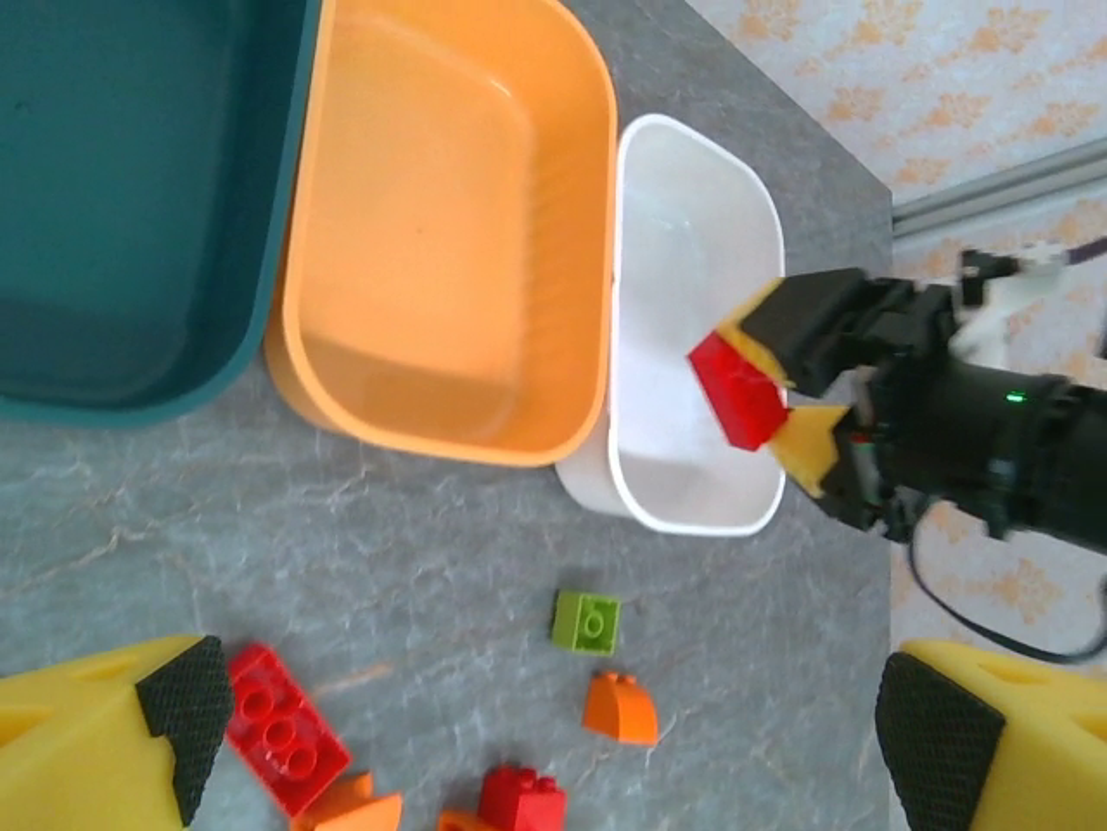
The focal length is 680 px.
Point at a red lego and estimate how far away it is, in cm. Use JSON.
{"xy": [286, 743], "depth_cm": 27.5}
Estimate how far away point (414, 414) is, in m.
0.348
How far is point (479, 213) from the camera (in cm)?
38.5
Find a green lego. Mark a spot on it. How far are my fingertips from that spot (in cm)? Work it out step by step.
Where the fingertips would meet: pixel (553, 669), depth: about 9.4 cm
Green lego: pixel (585, 618), depth: about 38.3 cm
Forward = object depth - fingertip depth = 38.3 - 9.4 = 28.9 cm
Right of the fingertips: about 2.2 cm
Down from the fingertips: about 7.9 cm
Straight-line distance = sqrt(forward^2 + right^2 + down^2) = sqrt(28.9^2 + 2.2^2 + 7.9^2) = 30.0 cm
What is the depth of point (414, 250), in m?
0.357
